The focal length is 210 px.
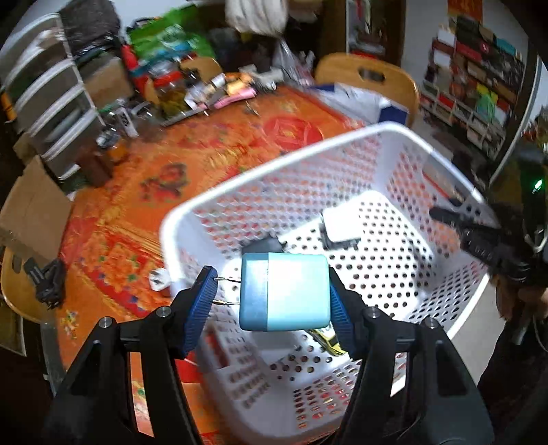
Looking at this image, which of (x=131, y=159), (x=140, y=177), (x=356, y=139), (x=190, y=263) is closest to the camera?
(x=190, y=263)

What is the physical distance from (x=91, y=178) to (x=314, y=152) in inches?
22.37

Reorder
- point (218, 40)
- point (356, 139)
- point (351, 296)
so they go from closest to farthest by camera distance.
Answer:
point (351, 296) < point (356, 139) < point (218, 40)

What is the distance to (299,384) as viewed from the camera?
175 mm

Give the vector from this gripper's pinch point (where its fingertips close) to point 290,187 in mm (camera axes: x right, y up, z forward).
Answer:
(25, 66, 101)

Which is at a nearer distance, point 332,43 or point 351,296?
point 351,296

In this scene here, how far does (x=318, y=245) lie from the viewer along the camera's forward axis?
10.70 inches

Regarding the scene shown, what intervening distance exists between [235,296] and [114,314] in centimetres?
22.0

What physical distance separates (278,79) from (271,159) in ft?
1.417

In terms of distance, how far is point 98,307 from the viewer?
25.6 centimetres

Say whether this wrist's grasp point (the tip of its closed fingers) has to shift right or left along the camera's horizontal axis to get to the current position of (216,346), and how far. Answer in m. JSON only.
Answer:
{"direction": "left", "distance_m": 0.037}

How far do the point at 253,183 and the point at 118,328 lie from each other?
0.170 metres

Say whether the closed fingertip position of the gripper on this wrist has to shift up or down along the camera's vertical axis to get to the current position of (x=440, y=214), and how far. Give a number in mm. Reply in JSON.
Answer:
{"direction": "up", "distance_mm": 36}

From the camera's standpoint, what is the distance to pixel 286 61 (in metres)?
0.728

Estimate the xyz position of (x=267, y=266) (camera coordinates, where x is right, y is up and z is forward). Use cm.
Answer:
(0.0, -2.5, 10.3)

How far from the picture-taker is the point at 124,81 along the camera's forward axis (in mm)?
643

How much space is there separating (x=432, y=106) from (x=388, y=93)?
2.302 meters

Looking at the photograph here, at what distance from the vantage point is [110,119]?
0.470 metres

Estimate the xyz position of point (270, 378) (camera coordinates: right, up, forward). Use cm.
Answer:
(0.3, -18.0, 18.1)

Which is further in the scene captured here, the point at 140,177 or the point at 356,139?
the point at 140,177

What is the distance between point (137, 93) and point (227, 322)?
3.614 ft

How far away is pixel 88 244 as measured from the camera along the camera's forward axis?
0.336 meters

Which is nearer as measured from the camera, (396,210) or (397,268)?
(397,268)

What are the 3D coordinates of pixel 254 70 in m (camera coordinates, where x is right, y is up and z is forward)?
(-0.049, 0.533, 0.636)

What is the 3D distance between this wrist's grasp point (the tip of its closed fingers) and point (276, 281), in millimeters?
32

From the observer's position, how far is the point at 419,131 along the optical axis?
5.402 ft

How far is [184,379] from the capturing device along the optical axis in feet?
0.643
